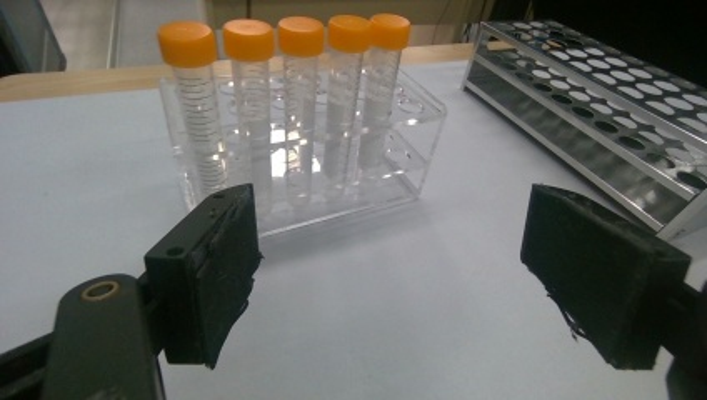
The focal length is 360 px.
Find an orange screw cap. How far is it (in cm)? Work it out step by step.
Position in the image: (389, 24)
Endpoints: (372, 32), (409, 32)
Size in the image = 409 − 372 = 37 px
Actual size ≈ 1.8 cm
Depth = focal length × actual size ÷ size in the image = 360 × 1.8 ÷ 37 = 17.5 cm
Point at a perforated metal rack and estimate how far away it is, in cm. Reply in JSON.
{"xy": [551, 85], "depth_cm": 32.6}
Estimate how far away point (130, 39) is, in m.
2.10
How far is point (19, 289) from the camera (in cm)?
18.2
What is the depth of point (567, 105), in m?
0.31
